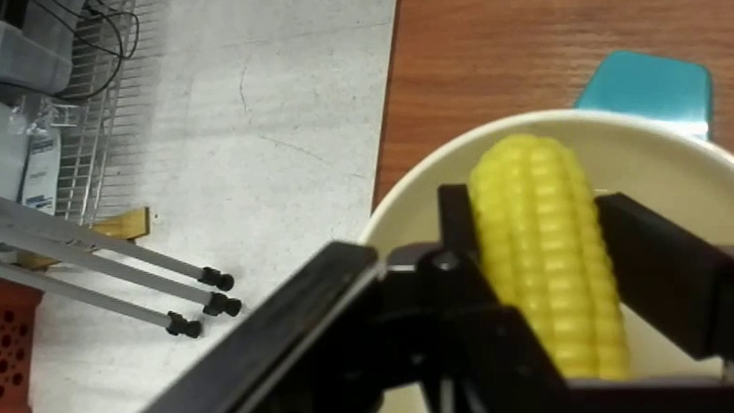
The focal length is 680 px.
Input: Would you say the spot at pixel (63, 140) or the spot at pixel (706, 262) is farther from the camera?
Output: The spot at pixel (63, 140).
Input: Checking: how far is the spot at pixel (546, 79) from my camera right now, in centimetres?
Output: Around 23.9 cm.
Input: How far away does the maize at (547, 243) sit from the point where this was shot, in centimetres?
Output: Around 14.3 cm.
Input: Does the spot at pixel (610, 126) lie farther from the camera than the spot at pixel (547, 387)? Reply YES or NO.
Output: YES.
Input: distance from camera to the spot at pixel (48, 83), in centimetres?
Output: Around 122.5 cm.
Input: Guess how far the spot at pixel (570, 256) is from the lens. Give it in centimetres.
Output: Around 14.1 cm.
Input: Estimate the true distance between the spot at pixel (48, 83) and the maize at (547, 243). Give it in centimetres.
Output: Around 125.4 cm.
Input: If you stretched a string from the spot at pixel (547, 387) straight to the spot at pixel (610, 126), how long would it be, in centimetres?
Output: Around 9.9 cm.
